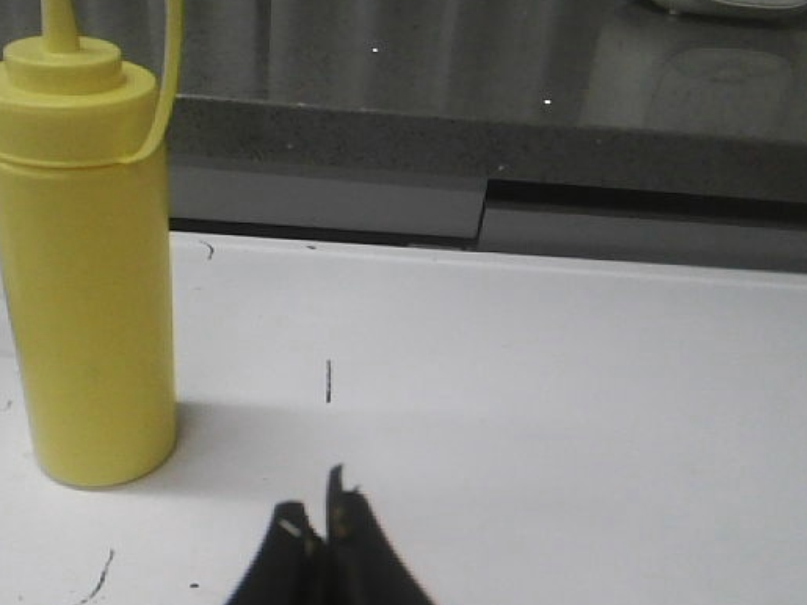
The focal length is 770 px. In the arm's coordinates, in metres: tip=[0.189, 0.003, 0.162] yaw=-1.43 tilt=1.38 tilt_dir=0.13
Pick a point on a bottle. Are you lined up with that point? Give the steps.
Bottle: at (83, 264)
Going straight down, the gripper lands: below the image
Error right in the image: about -0.079 m
Error up in the image: about 0.160 m
Image right, in the arm's axes = (cos(yaw), sin(yaw)) = (cos(-1.43), sin(-1.43)) = (0.140, -0.990)
Image up, in the arm's axes = (-sin(yaw), cos(yaw)) = (0.990, 0.140)
Move = error right * image right + error up * image up = -0.079 * (0.140, -0.990) + 0.160 * (0.990, 0.140) = (0.147, 0.101) m
Goal = tip + move = (0.189, 0.003) + (0.147, 0.101) = (0.336, 0.104) m
Distance to move = sqrt(0.147^2 + 0.101^2) = 0.178 m
Lined up (within 0.02 m)? 0.178 >= 0.02, so no
